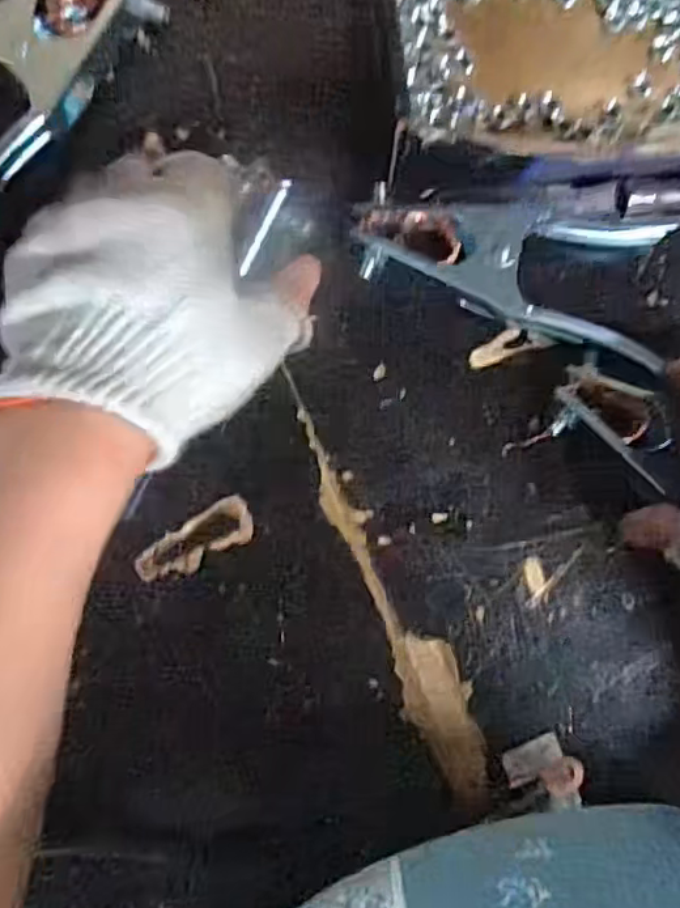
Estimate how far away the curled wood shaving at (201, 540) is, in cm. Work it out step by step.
Edges: (136, 576), (250, 512)
Physical span ~ 6.3 cm
Span in pixels = sqrt((250 - 136)**2 + (576 - 512)**2) = 131 px
Focal length ~ 740 px
Distance from the camera = focal length * physical span / span in pixels = 740 * 6.3 / 131 = 35.6 cm
